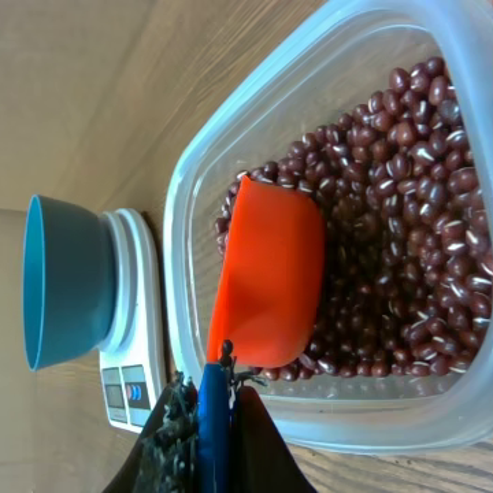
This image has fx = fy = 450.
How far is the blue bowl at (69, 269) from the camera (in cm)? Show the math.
Actual size ~ 13.9 cm
Opposite edges: (69, 203), (69, 359)
Size in the image = 359 - 203 = 156 px
Depth = focal length * actual size / size in the image = 450 * 13.9 / 156 = 40.1 cm
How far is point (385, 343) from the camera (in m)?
0.152
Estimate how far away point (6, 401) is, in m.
1.078
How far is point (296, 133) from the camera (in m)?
0.166
